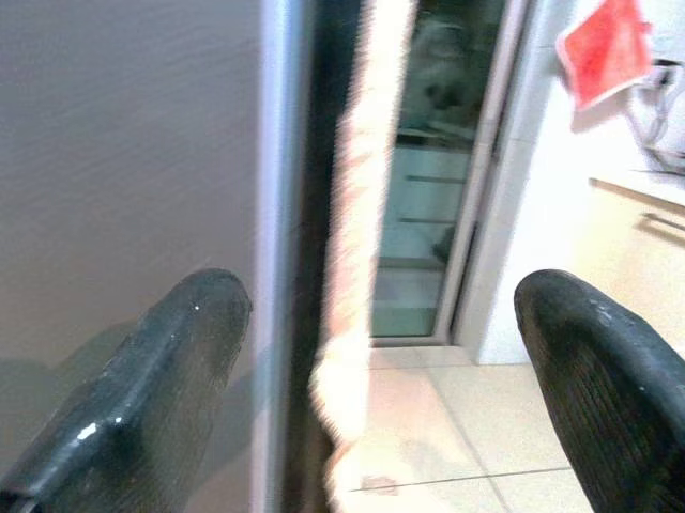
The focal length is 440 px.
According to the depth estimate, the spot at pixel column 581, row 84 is 1085 mm from the camera.
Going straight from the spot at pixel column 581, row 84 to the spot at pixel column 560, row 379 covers 1237 mm.
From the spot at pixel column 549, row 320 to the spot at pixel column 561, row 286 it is 8 mm.
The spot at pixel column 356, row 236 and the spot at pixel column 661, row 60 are 1334 mm apart.
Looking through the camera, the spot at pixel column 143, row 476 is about 60 mm away.
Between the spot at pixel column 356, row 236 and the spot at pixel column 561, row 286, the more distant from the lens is the spot at pixel column 356, row 236.
